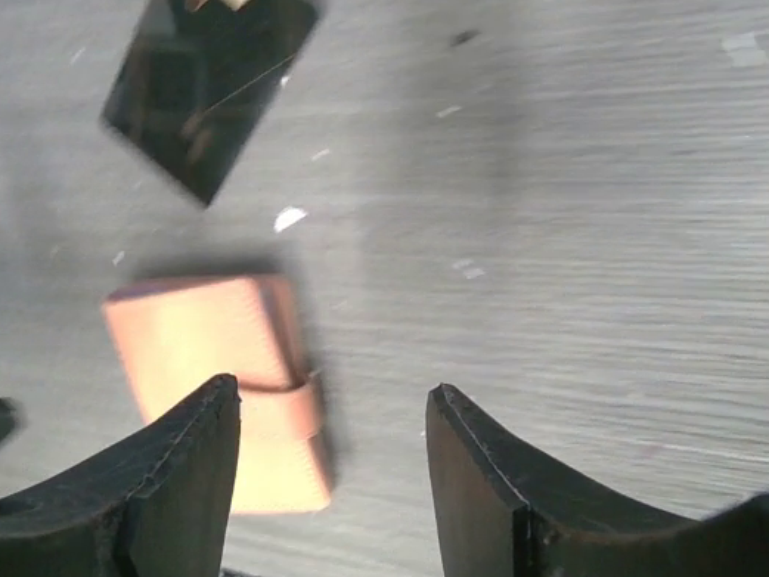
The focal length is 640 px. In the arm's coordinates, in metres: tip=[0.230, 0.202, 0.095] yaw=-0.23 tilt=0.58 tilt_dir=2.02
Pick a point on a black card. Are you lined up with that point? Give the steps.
Black card: at (213, 52)
Spot straight below the gripper: (429, 277)
Offset right in the image ≈ -0.077 m
Offset up in the image ≈ 0.070 m
Image right, in the arm's axes = (cos(yaw), sin(yaw)) = (cos(-0.23), sin(-0.23)) = (0.974, -0.228)
Image up, in the arm's axes = (-sin(yaw), cos(yaw)) = (0.228, 0.974)
Move = offset right × image right + offset up × image up = -0.077 × (0.974, -0.228) + 0.070 × (0.228, 0.974) = (-0.059, 0.086) m
Goal = tip + move = (0.230, 0.202) + (-0.059, 0.086) = (0.171, 0.288) m
Length of the move = √((-0.059)² + 0.086²) = 0.104 m
Lined up (within 0.02 m)? 0.104 ≥ 0.02, so no
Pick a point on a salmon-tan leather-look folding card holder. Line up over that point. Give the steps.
Salmon-tan leather-look folding card holder: at (199, 328)
Spot straight below the gripper: (429, 277)
Offset right in the image ≈ -0.080 m
Offset up in the image ≈ -0.025 m
Image right, in the arm's axes = (cos(yaw), sin(yaw)) = (cos(-0.23), sin(-0.23)) = (0.974, -0.228)
Image up, in the arm's axes = (-sin(yaw), cos(yaw)) = (0.228, 0.974)
Move = offset right × image right + offset up × image up = -0.080 × (0.974, -0.228) + (-0.025) × (0.228, 0.974) = (-0.084, -0.006) m
Goal = tip + move = (0.230, 0.202) + (-0.084, -0.006) = (0.146, 0.196) m
Length of the move = √((-0.084)² + (-0.006)²) = 0.084 m
Already lined up (within 0.02 m)? 0.084 ≥ 0.02, so no
